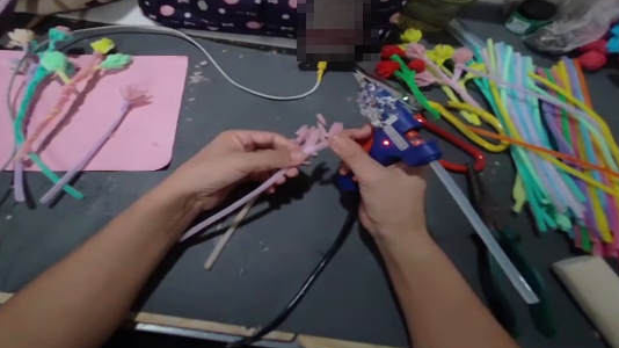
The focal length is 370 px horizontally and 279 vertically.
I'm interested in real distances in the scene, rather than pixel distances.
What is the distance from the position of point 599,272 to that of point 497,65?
322 mm

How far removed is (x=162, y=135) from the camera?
0.409 m

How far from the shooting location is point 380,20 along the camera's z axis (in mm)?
447

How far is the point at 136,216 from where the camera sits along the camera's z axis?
0.301 m

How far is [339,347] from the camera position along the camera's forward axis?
374 millimetres

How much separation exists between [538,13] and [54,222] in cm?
75.4

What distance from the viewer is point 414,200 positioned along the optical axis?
1.050ft

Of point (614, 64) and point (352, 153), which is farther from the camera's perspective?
point (614, 64)

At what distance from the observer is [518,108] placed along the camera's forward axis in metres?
0.482

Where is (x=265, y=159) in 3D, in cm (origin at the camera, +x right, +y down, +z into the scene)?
(-4.0, -1.8, 33.0)

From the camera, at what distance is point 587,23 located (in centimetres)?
52.5

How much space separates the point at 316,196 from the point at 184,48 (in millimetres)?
311

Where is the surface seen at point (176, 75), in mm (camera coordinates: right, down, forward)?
(-173, -164, 437)

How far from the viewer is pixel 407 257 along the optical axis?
33.0 centimetres

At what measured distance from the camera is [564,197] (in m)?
0.435

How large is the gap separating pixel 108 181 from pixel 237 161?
6.25 inches

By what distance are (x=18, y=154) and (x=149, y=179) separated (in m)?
0.140

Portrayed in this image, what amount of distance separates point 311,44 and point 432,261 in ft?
1.117

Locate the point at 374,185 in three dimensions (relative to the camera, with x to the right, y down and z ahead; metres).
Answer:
(0.052, 0.009, 0.317)
